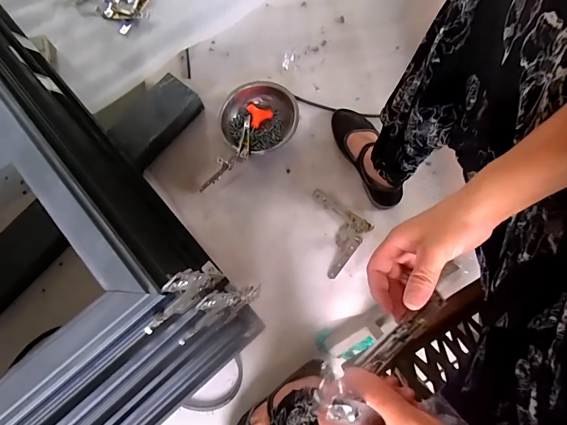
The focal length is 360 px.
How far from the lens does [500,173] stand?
1.067 feet

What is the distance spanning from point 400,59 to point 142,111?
61.3 centimetres

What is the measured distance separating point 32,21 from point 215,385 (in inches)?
40.43

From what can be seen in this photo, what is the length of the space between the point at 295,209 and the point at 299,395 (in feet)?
1.236

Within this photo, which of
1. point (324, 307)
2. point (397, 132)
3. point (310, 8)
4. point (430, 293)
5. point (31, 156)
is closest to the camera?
point (430, 293)

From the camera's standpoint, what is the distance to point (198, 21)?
101.2cm

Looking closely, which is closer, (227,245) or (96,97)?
(227,245)

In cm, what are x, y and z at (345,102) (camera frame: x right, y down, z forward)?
(15.2, -27.0, 88.3)

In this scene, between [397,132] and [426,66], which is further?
[397,132]

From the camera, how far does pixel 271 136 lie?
848mm

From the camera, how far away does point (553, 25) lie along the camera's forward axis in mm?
343

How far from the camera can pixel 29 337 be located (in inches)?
29.95

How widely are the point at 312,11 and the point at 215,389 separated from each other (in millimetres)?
974

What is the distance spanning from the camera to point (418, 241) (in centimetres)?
34.0

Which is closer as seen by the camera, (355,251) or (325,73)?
(355,251)

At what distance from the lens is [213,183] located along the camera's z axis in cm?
80.7

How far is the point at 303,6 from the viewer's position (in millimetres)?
985

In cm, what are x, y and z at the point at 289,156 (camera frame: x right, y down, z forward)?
(1.4, -13.0, 82.9)

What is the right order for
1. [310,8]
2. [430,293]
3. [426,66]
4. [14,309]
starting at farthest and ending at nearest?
[310,8] > [14,309] > [426,66] > [430,293]

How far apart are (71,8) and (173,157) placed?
0.533m

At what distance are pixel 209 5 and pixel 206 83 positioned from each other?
26.8cm

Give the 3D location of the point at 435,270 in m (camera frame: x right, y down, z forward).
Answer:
(0.135, 0.052, 0.320)

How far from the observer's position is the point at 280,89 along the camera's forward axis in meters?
0.831
